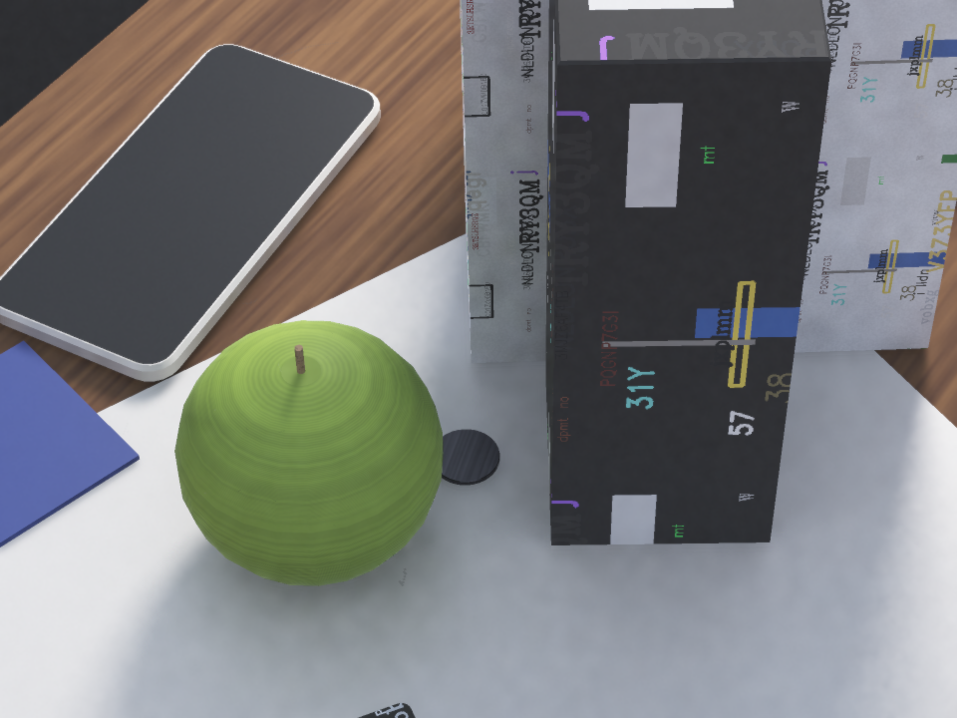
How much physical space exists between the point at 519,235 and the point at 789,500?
0.398ft

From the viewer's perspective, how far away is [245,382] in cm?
69.2

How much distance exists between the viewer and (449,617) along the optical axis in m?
0.725

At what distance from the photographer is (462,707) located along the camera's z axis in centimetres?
70.3

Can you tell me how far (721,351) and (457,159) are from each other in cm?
21.6

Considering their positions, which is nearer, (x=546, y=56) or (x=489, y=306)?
(x=546, y=56)

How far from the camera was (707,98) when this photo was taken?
60.1 cm

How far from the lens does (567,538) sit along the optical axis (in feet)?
2.425

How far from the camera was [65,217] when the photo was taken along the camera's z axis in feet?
2.730

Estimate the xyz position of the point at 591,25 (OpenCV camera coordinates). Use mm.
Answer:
(29, -85, 601)

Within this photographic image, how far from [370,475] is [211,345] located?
0.449ft

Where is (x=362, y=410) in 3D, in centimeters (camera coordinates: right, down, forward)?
(-3.4, 1.5, 68.8)

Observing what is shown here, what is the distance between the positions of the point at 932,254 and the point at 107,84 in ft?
1.067

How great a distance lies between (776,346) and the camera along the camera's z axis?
2.204 ft

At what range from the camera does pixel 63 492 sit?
2.484 feet

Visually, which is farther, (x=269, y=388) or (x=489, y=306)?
(x=489, y=306)
